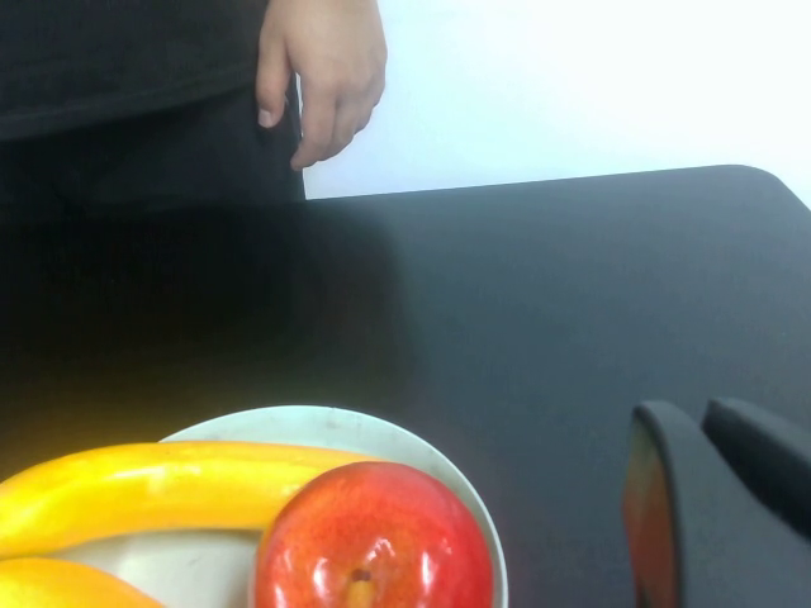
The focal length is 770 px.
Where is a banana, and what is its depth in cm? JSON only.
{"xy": [133, 488], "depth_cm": 30.5}
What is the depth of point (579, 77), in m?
0.613
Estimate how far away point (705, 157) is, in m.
0.651
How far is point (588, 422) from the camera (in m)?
0.392
